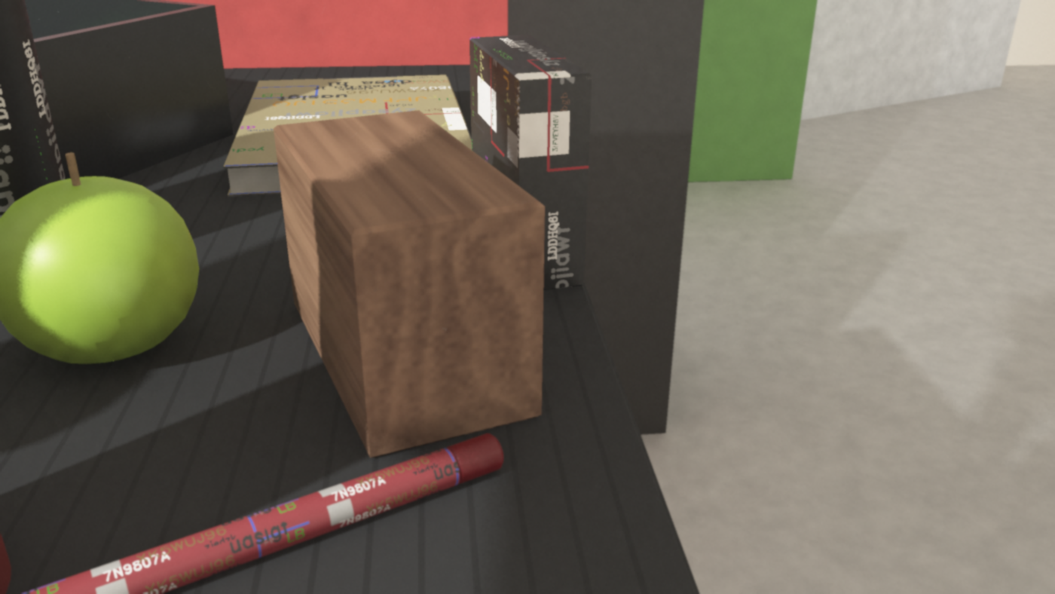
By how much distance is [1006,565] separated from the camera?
5.031 ft

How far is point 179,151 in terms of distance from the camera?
51.1cm

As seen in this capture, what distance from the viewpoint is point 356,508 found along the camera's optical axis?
0.755ft

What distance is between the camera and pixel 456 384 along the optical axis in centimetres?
26.0

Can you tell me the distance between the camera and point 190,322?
0.333 metres

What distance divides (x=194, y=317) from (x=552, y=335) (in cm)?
13.2

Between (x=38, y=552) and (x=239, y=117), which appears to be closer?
(x=38, y=552)

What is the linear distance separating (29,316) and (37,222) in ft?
0.094

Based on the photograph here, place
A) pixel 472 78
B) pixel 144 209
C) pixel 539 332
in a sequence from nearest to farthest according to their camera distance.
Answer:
pixel 539 332
pixel 144 209
pixel 472 78

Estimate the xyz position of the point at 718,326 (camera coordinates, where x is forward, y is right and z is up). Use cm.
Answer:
(229.0, 47.9, -7.5)

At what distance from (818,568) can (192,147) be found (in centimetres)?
132.6

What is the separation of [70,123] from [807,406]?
1.761 metres

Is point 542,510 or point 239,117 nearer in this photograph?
point 542,510

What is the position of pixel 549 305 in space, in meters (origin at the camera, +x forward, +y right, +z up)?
(0.347, 0.008, -0.003)

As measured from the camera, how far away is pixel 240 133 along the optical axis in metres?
0.495

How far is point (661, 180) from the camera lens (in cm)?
162.2

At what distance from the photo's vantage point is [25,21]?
1.106ft
